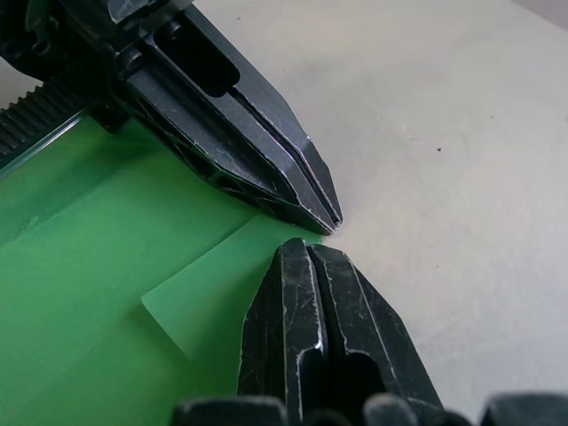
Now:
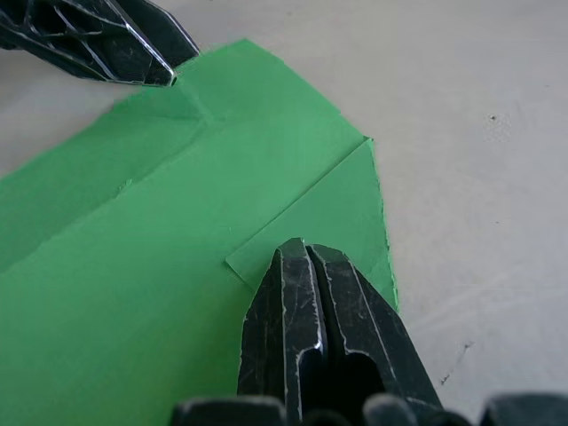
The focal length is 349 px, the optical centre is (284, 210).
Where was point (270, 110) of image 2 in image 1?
hidden
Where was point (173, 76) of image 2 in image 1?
moved
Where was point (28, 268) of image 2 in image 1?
out of view
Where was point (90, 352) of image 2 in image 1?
out of view
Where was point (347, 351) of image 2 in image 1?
on the gripper
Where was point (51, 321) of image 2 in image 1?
out of view
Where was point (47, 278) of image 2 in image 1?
out of view
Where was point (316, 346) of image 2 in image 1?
on the gripper
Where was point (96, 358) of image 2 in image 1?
out of view
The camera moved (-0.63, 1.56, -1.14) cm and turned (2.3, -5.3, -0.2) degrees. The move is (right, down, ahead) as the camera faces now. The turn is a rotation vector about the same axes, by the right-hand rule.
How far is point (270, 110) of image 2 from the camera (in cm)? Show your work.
Match in image 1: hidden, so can't triangulate
Estimated depth ≈ 13.7 cm
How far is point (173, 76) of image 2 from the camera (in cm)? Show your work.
Match in image 1: it moved, so can't triangulate
Estimated depth ≈ 12.2 cm
